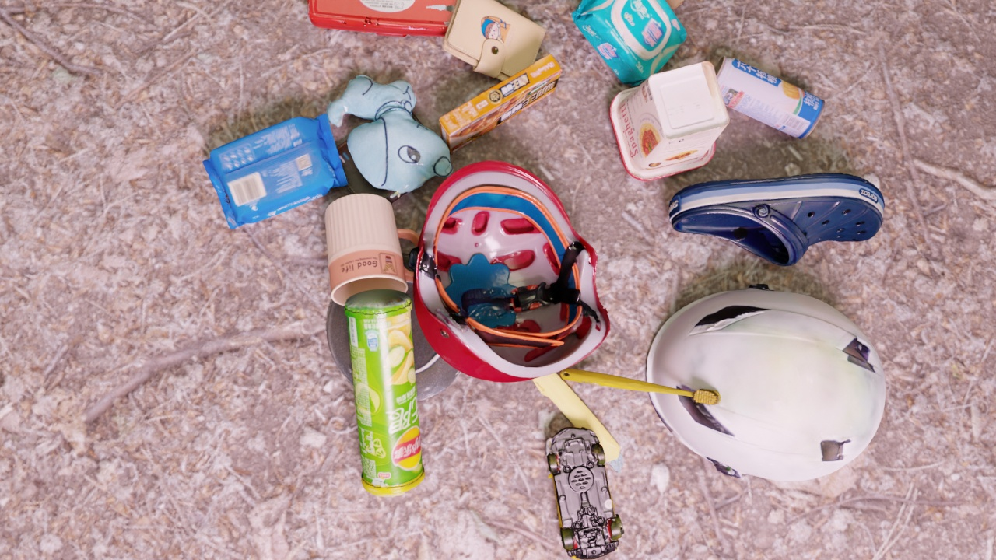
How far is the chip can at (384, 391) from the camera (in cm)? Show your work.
Opposite edges: (376, 289), (392, 495)
True span across the line of sight: about 22.5 cm
Span in the image = sqrt((392 - 376)^2 + (495 - 289)^2) = 207 px
Focal length: about 710 px
Distance from the camera = focal length * true span / span in the image = 710 * 22.5 / 207 = 77.2 cm
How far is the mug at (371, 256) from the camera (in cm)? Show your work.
Opposite edges: (344, 196), (344, 304)
True span across the line of sight: about 12.4 cm
Span in the image = 304 - 196 = 108 px
Distance from the camera = focal length * true span / span in the image = 710 * 12.4 / 108 = 81.5 cm
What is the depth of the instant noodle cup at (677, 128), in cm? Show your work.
Opposite edges: (615, 139), (725, 107)
True span across the line of sight: about 13.3 cm
Span in the image = sqrt((725 - 615)^2 + (139 - 107)^2) = 115 px
Distance from the camera = focal length * true span / span in the image = 710 * 13.3 / 115 = 82.1 cm
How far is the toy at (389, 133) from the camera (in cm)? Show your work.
Opposite edges: (354, 77), (420, 186)
True span across the line of sight: about 14.9 cm
Span in the image = sqrt((420 - 354)^2 + (186 - 77)^2) = 127 px
Distance from the camera = focal length * true span / span in the image = 710 * 14.9 / 127 = 83.3 cm
